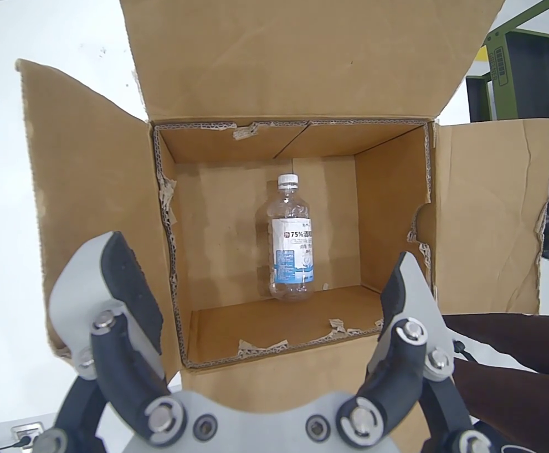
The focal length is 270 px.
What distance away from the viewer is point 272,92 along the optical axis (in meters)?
0.237

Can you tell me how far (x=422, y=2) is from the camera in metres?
0.204

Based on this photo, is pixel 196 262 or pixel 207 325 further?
pixel 196 262

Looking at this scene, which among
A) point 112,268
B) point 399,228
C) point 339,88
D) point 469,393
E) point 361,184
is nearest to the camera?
point 112,268

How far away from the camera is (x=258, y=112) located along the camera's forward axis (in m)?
0.250

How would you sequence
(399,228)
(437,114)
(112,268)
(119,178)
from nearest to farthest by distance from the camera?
(112,268) < (119,178) < (437,114) < (399,228)

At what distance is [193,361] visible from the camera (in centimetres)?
24.9

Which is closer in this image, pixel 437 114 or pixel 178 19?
pixel 178 19

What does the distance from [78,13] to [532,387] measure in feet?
3.930

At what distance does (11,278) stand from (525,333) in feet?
3.913

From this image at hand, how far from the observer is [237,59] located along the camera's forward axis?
0.683ft

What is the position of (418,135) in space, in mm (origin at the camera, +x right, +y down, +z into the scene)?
(169, -107, 317)

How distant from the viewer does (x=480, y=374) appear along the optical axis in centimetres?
74.5

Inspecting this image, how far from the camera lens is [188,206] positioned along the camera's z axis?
38.7 centimetres

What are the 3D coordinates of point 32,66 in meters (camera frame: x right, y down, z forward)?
(-0.111, -0.074, 0.113)

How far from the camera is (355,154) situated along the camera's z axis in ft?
1.472

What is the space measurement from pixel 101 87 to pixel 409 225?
458 mm

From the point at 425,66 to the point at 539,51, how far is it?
97.2 cm

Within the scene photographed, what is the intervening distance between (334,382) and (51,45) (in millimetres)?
560

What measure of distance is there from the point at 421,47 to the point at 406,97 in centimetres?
4.8

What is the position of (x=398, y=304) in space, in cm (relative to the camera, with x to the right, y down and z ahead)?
(4.5, 2.9, 9.6)

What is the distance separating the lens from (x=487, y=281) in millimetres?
312

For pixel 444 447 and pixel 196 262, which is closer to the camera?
pixel 444 447
